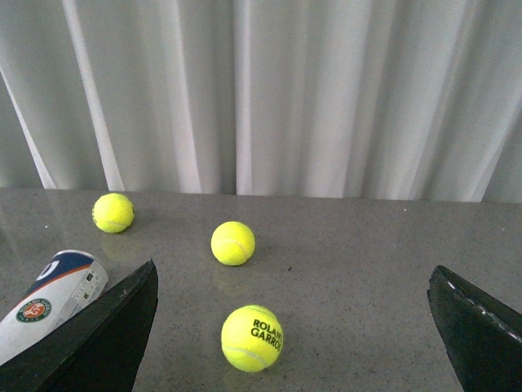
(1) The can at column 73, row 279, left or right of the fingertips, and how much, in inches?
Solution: 9.3 inches left
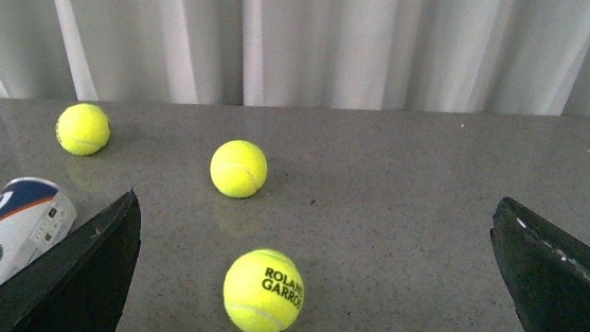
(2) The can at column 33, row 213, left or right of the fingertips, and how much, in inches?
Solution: 9.2 inches left
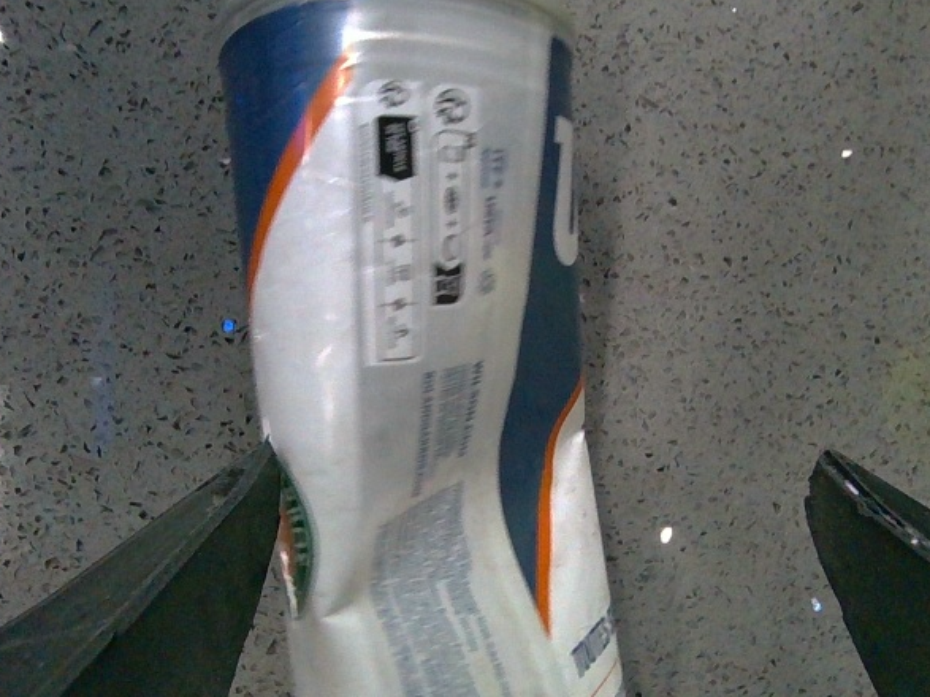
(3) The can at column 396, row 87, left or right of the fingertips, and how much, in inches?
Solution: 0.8 inches left
